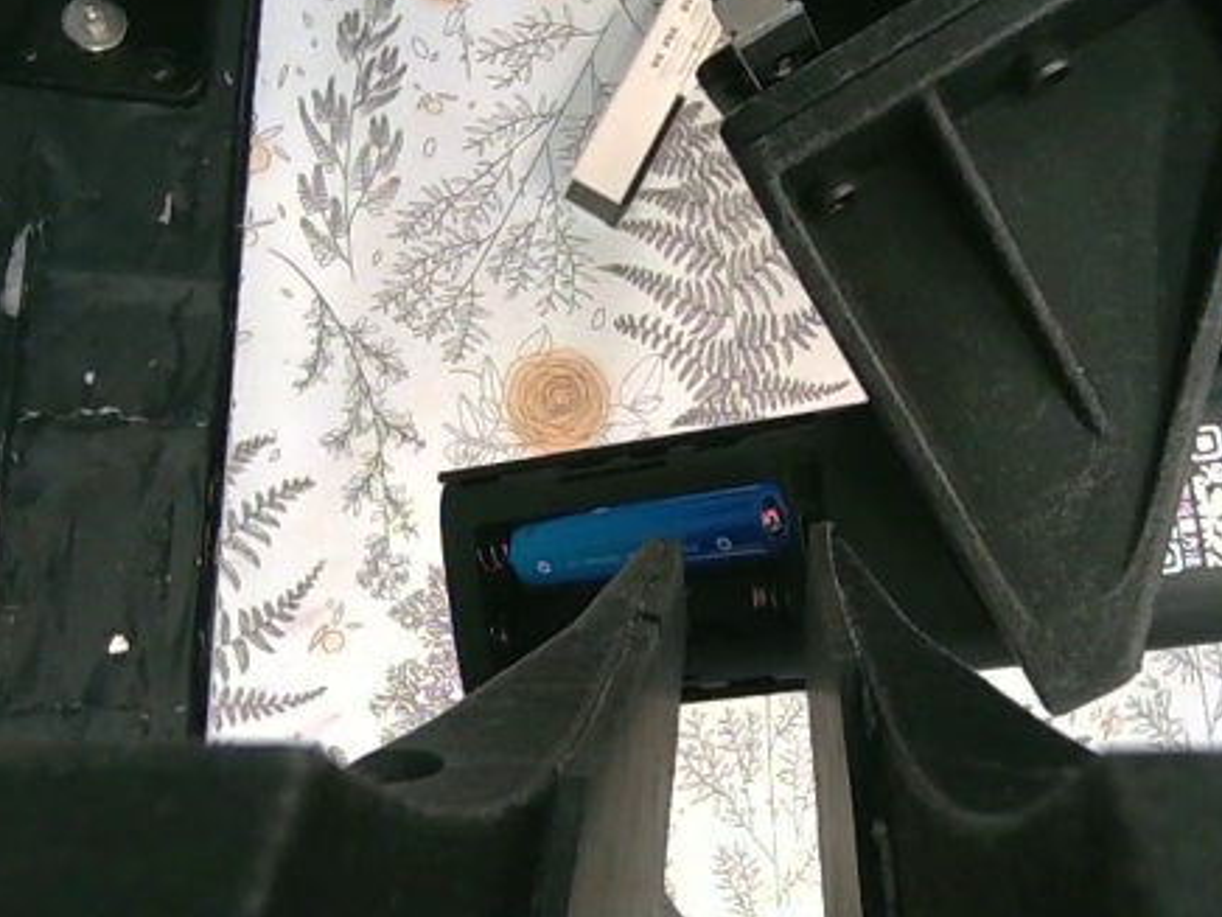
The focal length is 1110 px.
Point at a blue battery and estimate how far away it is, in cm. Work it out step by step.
Location: (738, 522)
Edge pixels: (508, 561), (788, 516)
Apparent size = sqrt((788 - 508)^2 + (561 - 516)^2) = 284 px
Real size: about 4.3 cm
Depth = focal length * real size / apparent size = 1110 * 4.3 / 284 = 16.8 cm
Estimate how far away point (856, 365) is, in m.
0.139
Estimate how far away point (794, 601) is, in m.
0.156
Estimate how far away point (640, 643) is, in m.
0.104
